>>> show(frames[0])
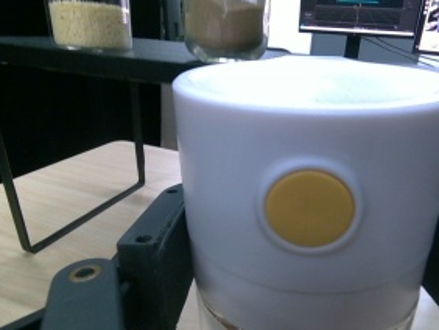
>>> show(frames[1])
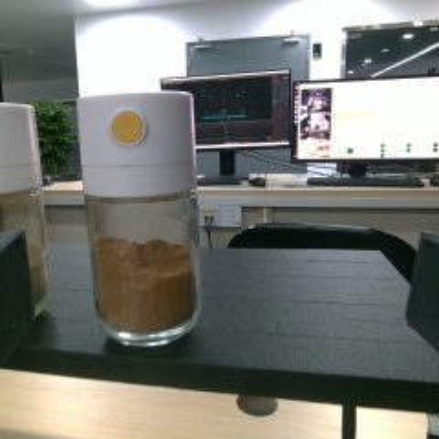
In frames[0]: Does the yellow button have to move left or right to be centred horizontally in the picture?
left

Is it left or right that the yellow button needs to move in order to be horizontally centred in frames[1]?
right

